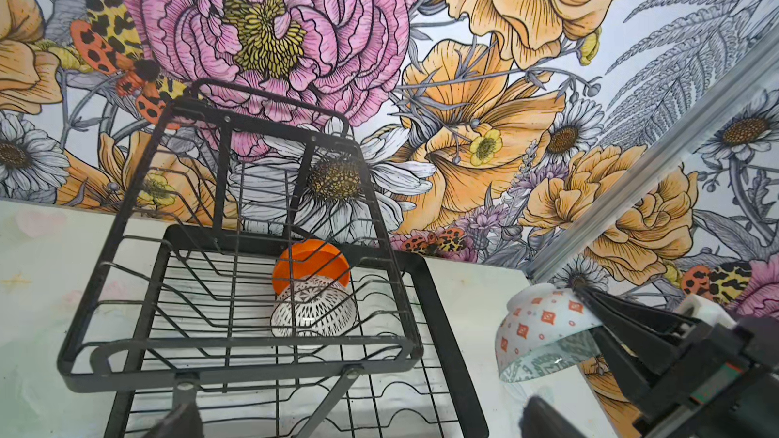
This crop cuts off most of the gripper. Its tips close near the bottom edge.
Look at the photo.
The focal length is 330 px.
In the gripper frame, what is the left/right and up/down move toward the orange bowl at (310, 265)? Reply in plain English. The alignment correction needed for the orange bowl at (310, 265) in gripper coordinates is 0.069 metres to the left and 0.154 metres down.
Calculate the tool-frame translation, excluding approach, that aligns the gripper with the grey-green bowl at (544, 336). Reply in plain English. In the tool frame, pointing the fingers straight at the grey-green bowl at (544, 336) calls for a shift of 0.145 metres to the right and 0.096 metres down.
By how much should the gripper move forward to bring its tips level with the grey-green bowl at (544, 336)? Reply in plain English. That'd be 0.134 metres.
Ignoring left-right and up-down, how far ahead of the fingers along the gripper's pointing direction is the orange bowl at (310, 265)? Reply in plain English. 0.329 metres more.
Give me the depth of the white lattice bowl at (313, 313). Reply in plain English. The white lattice bowl at (313, 313) sits about 0.408 metres away.
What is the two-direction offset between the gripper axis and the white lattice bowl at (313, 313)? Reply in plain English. To center the white lattice bowl at (313, 313) on the tool axis, the gripper moves 0.058 metres to the left and 0.178 metres down.
